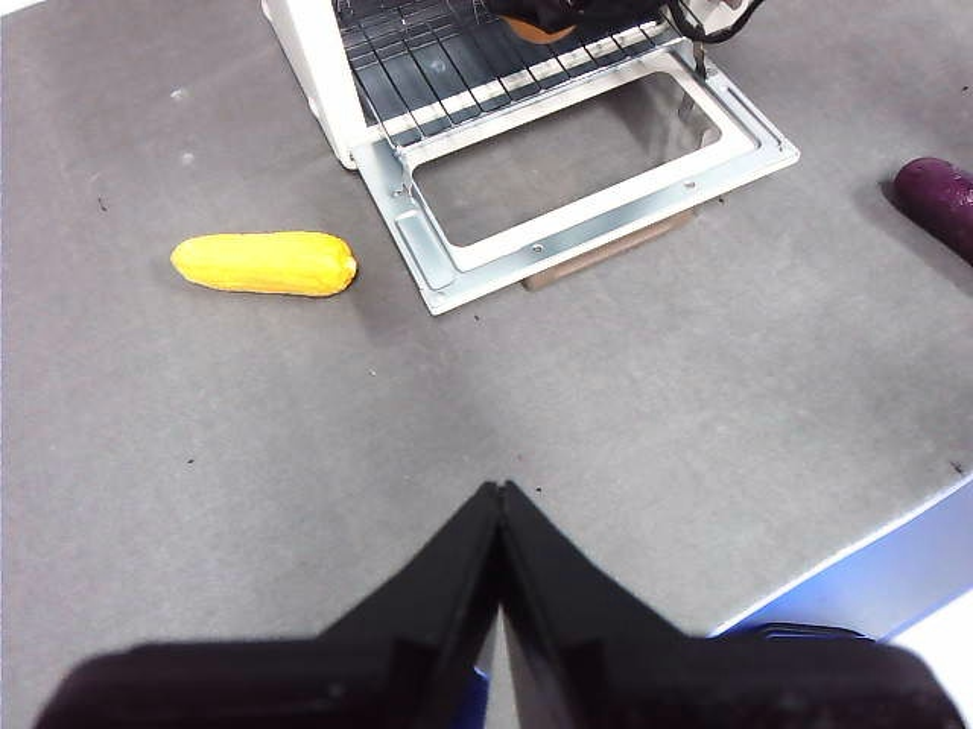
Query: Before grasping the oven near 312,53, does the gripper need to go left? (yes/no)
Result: yes
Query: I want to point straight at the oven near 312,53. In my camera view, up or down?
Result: up
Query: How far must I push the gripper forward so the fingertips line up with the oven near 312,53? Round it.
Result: 0.37 m
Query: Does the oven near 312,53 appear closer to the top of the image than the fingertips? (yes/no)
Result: yes
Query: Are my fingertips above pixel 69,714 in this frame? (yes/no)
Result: yes
